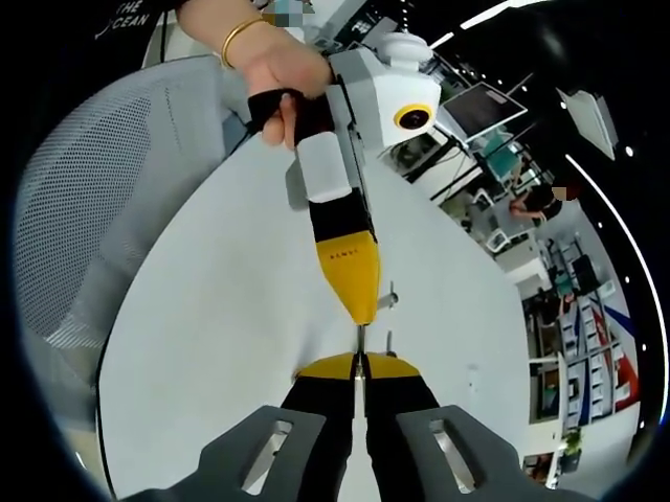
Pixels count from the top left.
> What is the Euclidean distance between the surface at (526, 284) and the surface at (317, 177)? Report lengths in millimeters.
About 4242 millimeters
> So is the surface at (268, 314) further from the camera than 500 millimeters, would you say?
Nope
> the depth at the surface at (526, 284)? Report lengths in millimeters.
About 2937 millimeters
> farther from camera: the surface at (329, 362) than the surface at (445, 181)?
Nope
> Estimate the camera's range to the surface at (296, 304). Report lengths in millimeters.
About 250 millimeters
> From the camera's viewpoint, is the surface at (418, 292) closer in than the surface at (317, 177)?
Nope
> Tell me how far it is between the surface at (268, 314) and the surface at (418, 292). Report lengths in millimeters.
About 265 millimeters
> What's the as-the-crow-flies distance from the surface at (329, 362) to the surface at (445, 181)? Report lengths in millimeters.
About 2229 millimeters
